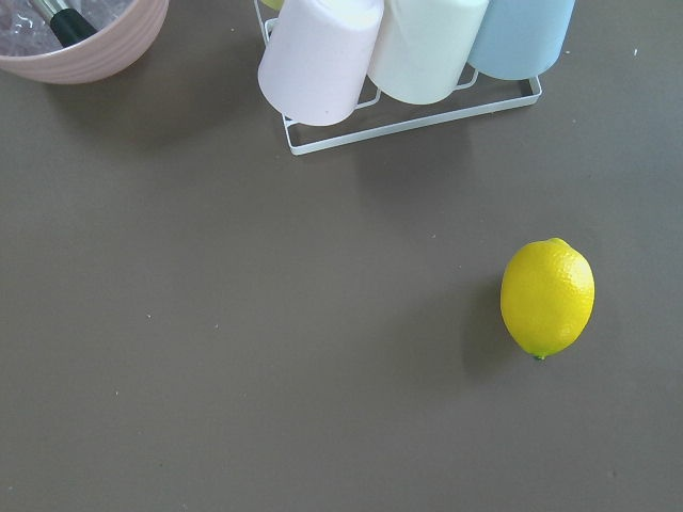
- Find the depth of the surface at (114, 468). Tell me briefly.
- The surface at (114, 468) appears at a camera distance of 39 centimetres.
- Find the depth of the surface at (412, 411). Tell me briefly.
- The surface at (412, 411) appears at a camera distance of 40 centimetres.
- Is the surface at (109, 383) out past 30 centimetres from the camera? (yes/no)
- yes
